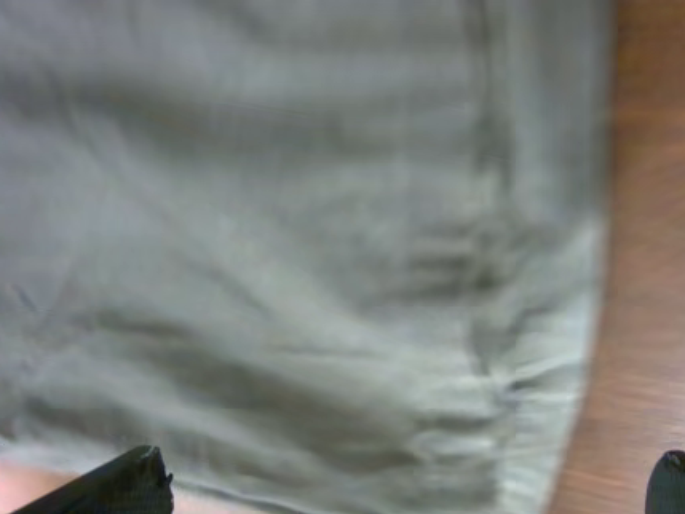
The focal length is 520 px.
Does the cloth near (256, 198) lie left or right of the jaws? left
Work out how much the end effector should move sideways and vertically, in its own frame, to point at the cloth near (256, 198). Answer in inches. left 2.1 and up 0.9
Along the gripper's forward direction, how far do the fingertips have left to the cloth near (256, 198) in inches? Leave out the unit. 4.1
